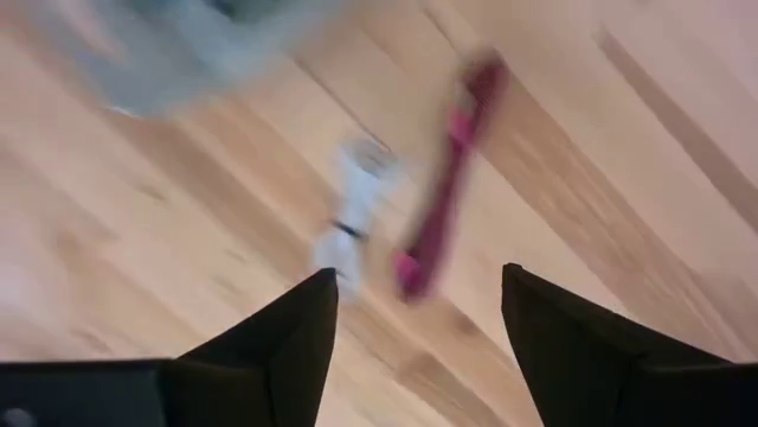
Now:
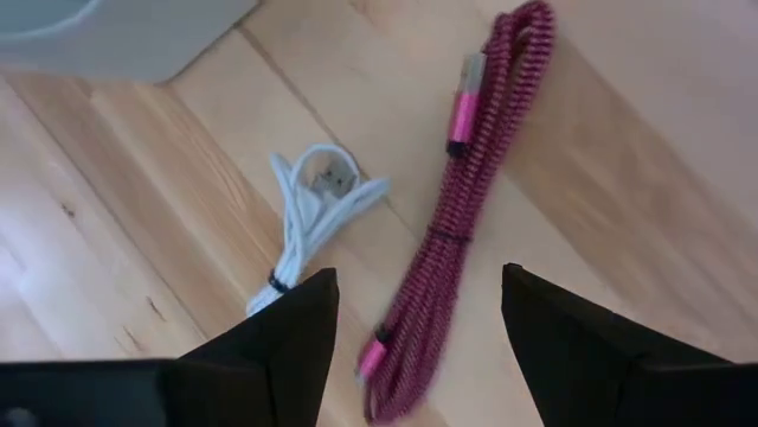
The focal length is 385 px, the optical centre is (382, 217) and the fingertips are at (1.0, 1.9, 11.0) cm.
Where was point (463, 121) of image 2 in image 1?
[455, 124]
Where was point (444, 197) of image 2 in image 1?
[444, 168]
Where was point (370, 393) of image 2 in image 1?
[400, 281]
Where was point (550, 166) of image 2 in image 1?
[506, 148]
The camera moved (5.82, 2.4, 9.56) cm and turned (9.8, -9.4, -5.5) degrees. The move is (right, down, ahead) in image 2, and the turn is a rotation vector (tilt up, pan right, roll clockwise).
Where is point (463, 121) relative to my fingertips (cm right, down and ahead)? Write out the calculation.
Same point in image 1: (455, 124)
Lens distortion: small
Without the rotation = (455, 124) rotated by (-9.8, 9.4, 5.5) degrees = (526, 199)
Disparity in y = 199 - 121 = 78 px
Pixels from centre = 199 - 217 = -18 px
Depth = (focal length * move down - pixels from centre * move ahead) / disparity = (385 * 2.4 - (-18) * 9.56) / 78 = (924 - (-172.08)) / 78 = 1096.08 / 78 = 14.1 cm
Right of the camera = (x - centre x) * depth / focal length = (463 - 382) * 14.1 / 385 = 3.0 cm
Down from the camera = (y - centre y) * depth / focal length = (121 - 217) * 14.1 / 385 = -3.5 cm
Offset = (right, down, depth) - fingertips = (3.0, -3.5, 14.1) - (1.0, 1.9, 11.0) = (2.0, -5.4, 3.1) cm
Between the fingers? no
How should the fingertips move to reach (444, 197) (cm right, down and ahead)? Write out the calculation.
Same point in image 1: (444, 168)
Lens distortion: small
Without the rotation = (444, 168) rotated by (-9.8, 9.4, 5.5) degrees = (512, 243)
Disparity in x = 512 - 444 = 68 px
Pixels from centre = 512 - 382 = 130 px
Depth = (focal length * move right - pixels from centre * move ahead) / disparity = (385 * 5.82 - 130 * 9.56) / 68 = (2240.7 - 1242.8) / 68 = 997.9 / 68 = 14.7 cm
Right of the camera = (x - centre x) * depth / focal length = (444 - 382) * 14.7 / 385 = 2.4 cm
Down from the camera = (y - centre y) * depth / focal length = (197 - 217) * 14.7 / 385 = -0.8 cm
Offset = (right, down, depth) - fingertips = (2.4, -0.8, 14.7) - (1.0, 1.9, 11.0) = (1.4, -2.7, 3.7) cm
Between the fingers? no
